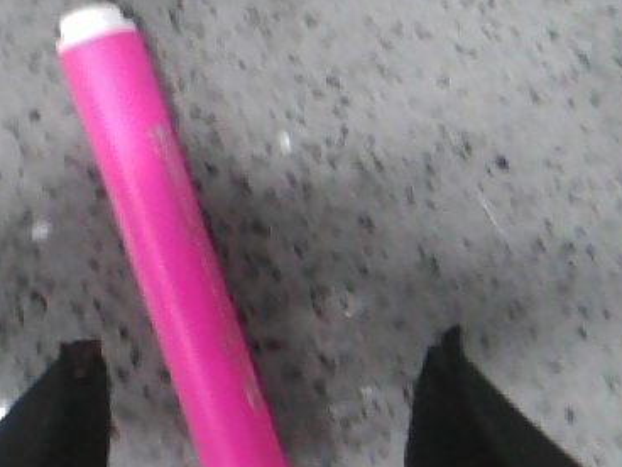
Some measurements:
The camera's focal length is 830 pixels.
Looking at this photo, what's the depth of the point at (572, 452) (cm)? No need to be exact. around 18 centimetres
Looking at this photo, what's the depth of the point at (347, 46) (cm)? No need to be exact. around 17 centimetres
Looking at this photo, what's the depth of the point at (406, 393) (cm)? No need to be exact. around 18 centimetres
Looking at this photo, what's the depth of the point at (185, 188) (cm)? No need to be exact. around 15 centimetres
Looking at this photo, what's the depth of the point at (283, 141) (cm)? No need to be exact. around 17 centimetres
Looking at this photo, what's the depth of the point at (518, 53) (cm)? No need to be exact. around 18 centimetres
